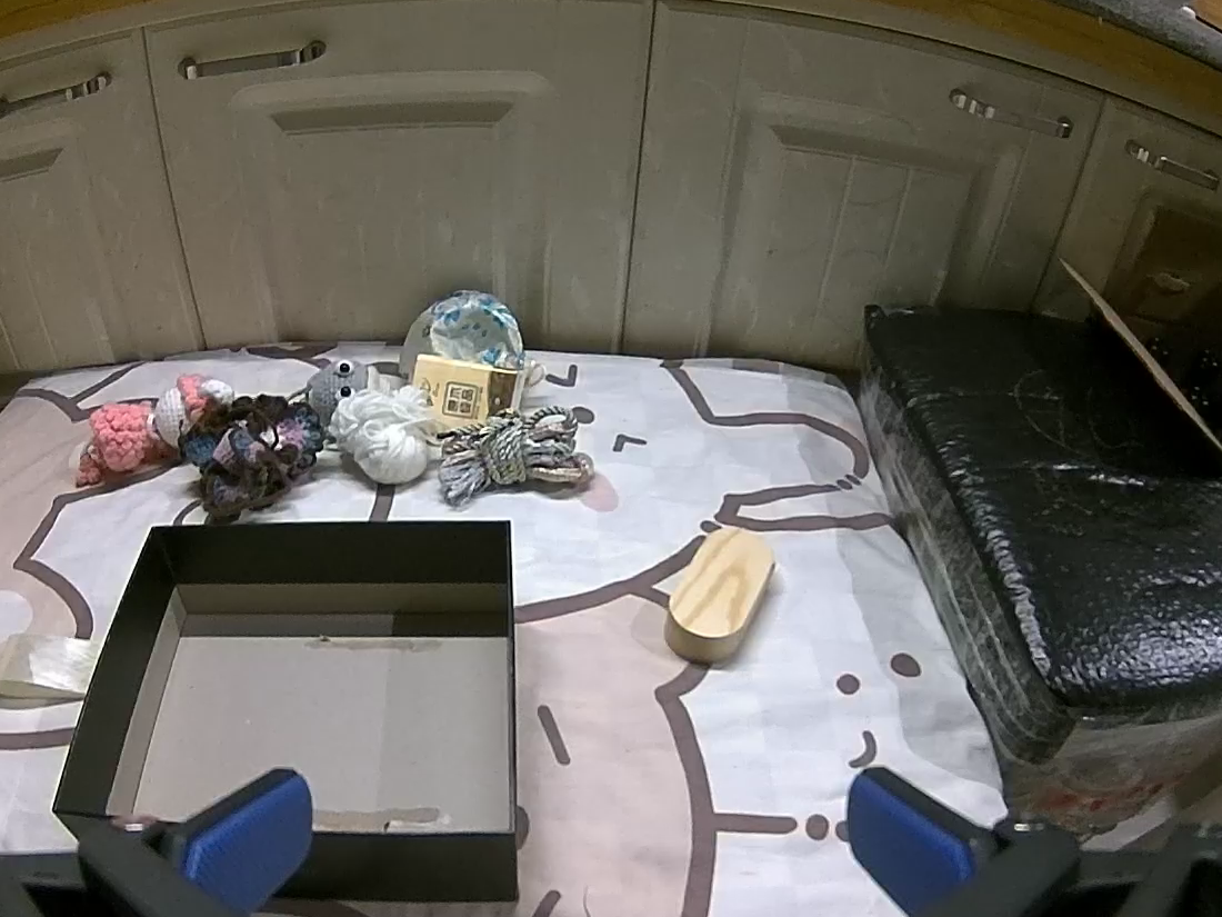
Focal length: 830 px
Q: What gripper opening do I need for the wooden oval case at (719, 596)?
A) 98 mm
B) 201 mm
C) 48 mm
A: C) 48 mm
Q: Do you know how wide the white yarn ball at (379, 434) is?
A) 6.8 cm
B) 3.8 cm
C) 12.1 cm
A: A) 6.8 cm
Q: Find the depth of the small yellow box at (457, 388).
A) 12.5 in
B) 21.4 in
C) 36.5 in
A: B) 21.4 in
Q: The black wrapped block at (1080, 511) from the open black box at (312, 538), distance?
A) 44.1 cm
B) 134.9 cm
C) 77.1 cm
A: A) 44.1 cm
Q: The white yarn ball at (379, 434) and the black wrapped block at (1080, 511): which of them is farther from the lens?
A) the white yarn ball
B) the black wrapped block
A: A) the white yarn ball
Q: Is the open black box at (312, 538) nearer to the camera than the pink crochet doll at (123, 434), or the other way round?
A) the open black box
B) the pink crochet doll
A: A) the open black box
